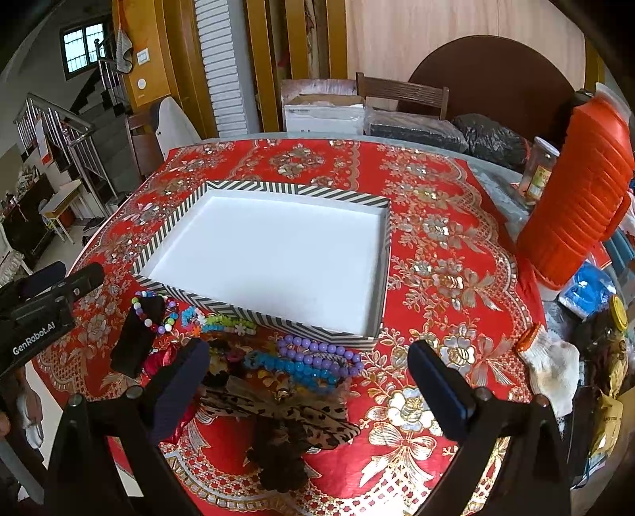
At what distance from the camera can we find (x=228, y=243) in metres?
0.342

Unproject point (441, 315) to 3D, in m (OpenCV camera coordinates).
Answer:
(0.160, 0.052, 0.253)

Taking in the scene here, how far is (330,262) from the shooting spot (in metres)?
0.310

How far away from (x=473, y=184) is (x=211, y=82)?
123.2 centimetres

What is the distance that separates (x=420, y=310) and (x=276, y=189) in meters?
0.285

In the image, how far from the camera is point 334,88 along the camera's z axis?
2.657ft

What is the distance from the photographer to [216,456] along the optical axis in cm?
17.1

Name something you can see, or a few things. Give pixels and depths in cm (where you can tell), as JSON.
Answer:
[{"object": "orange ribbed jug", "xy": [579, 190]}, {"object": "leopard-print bow", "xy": [286, 409], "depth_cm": 18.4}, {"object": "multicoloured bead bracelet", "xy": [152, 317]}, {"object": "jar", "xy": [541, 169]}, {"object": "white glove", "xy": [551, 364]}, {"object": "black stand", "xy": [137, 341], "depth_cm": 22.5}]

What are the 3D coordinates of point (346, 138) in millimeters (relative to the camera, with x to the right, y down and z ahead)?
(108, -360, 583)

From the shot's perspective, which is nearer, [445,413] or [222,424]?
[445,413]

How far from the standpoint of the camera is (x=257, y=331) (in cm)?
25.7

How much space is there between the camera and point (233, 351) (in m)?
0.233

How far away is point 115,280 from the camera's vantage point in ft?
1.041

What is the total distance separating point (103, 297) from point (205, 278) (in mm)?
203

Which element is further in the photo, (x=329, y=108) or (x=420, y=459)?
(x=329, y=108)

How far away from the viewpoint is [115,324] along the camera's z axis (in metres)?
0.265

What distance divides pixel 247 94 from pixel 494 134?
1.145m

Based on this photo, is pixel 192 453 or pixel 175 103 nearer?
pixel 192 453
